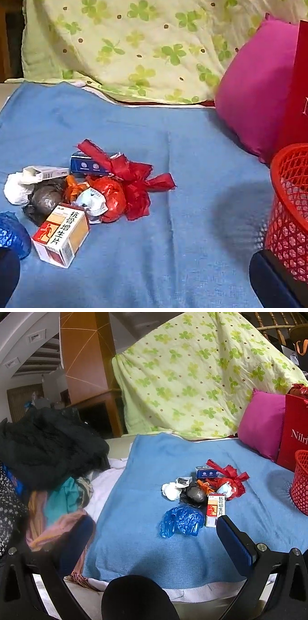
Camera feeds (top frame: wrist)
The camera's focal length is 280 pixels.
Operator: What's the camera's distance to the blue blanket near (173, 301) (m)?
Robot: About 0.311 meters
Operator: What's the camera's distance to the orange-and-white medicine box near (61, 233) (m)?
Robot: About 0.350 meters
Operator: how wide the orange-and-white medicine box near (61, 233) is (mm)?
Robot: About 61 millimeters
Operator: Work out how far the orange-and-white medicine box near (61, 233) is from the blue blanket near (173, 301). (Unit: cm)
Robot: About 16.9 centimeters
